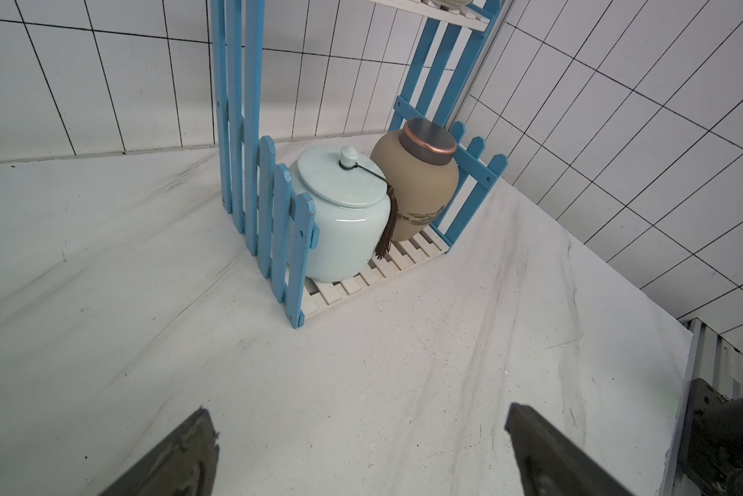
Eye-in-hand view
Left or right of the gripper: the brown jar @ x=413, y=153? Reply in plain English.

The brown jar @ x=413, y=153 is positioned to the gripper's right.

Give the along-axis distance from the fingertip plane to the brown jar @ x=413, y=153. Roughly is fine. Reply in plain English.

Measured along the approach axis, the fingertips are short of the brown jar @ x=413, y=153 by 0.30 metres.

